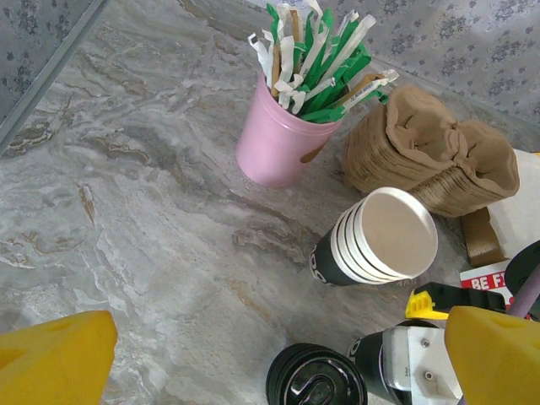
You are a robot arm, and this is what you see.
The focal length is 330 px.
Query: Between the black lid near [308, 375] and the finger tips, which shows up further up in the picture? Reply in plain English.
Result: In the picture, the finger tips appear further up.
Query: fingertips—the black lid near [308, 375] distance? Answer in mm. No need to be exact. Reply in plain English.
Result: That's about 281 millimeters.
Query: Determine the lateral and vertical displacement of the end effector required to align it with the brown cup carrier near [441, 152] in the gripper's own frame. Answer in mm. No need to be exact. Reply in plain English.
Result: Move 206 millimeters to the right and 49 millimeters down.
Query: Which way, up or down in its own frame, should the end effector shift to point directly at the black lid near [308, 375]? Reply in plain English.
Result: In the gripper's frame, the vertical direction toward the black lid near [308, 375] is down.
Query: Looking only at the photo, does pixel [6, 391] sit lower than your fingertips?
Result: Yes.
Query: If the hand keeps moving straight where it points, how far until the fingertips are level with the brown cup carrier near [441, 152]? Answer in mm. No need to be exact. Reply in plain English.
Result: Roughly 335 millimeters.
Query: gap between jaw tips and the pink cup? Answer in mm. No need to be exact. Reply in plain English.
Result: approx 309 millimeters
